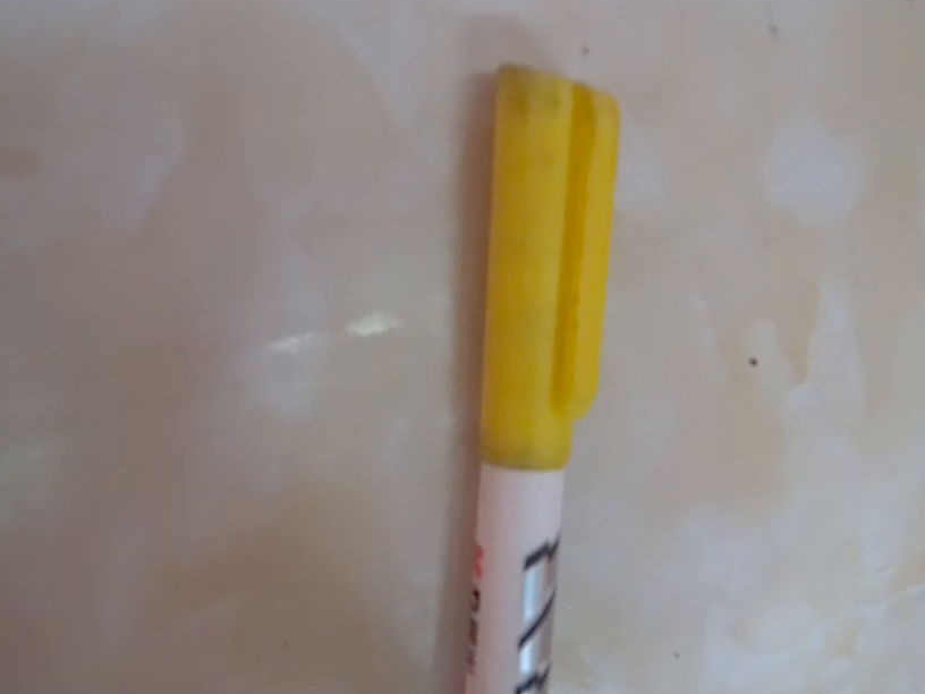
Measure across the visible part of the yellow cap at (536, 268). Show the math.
True span ≈ 1.4 cm
Opposite edges: (488, 266), (607, 272)
Span in pixels = sqrt((607 - 488)^2 + (272 - 266)^2) = 119 px
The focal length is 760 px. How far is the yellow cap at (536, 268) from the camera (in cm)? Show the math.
Distance from the camera = focal length * true span / span in pixels = 760 * 1.4 / 119 = 8.9 cm
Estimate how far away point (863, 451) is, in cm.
11.8
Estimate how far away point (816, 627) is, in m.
0.119
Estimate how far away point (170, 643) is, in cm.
8.5
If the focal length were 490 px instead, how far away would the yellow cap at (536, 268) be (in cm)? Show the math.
Distance from the camera = focal length * true span / span in pixels = 490 * 1.4 / 119 = 5.8 cm
